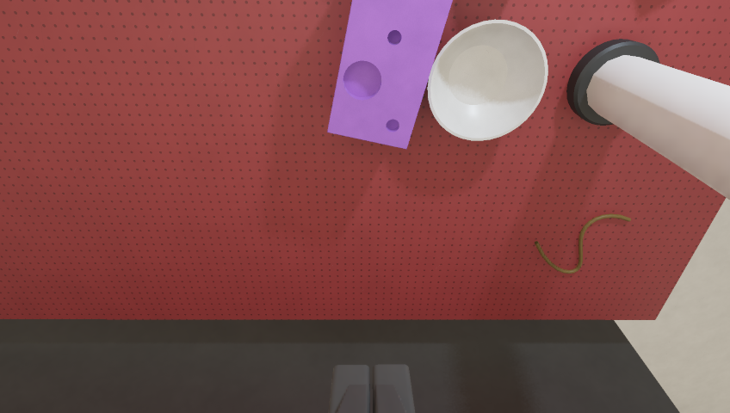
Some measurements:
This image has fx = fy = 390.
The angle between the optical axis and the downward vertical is 32 degrees.
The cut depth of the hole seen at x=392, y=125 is 0.3in.
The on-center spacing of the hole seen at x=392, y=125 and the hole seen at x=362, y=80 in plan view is 2.1in.
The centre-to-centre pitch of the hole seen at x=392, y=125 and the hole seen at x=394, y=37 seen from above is 3.2in.
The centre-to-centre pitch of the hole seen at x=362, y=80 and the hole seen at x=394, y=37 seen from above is 1.9in.
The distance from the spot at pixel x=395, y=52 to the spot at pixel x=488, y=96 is 5.6in.
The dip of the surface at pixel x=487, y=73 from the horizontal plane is 0 degrees.
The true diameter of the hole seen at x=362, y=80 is 1.4in.
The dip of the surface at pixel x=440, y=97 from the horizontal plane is 53 degrees.
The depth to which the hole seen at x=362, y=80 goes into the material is 0.4in.
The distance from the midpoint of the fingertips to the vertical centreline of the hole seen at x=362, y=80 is 0.1in.
